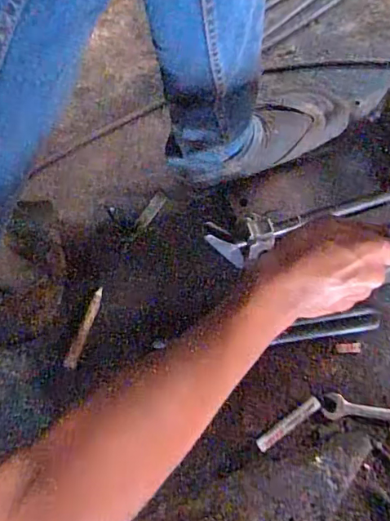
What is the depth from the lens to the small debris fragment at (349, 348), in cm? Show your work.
Edges: (334, 348), (361, 348)
Physical size across the line of sight ≈ 3.7 cm
Apparent size = 361 − 334 = 27 px
Focal length ≈ 470 px
Depth = focal length × physical size ÷ apparent size = 470 × 3.7 ÷ 27 = 64.4 cm
